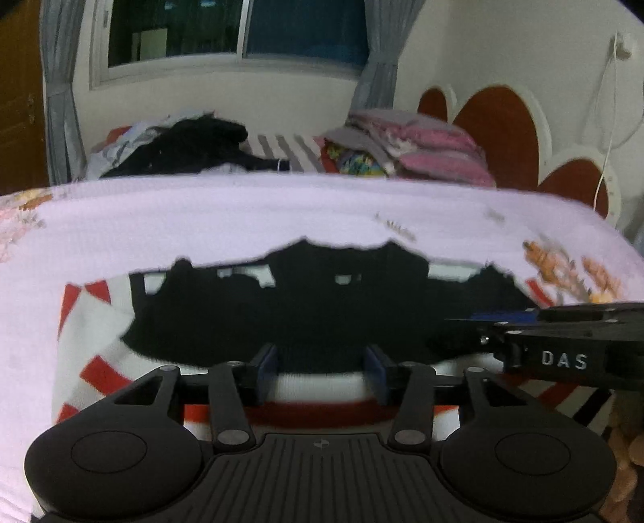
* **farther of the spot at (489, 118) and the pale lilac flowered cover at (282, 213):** the spot at (489, 118)
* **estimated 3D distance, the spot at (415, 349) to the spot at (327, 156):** 128.3 cm
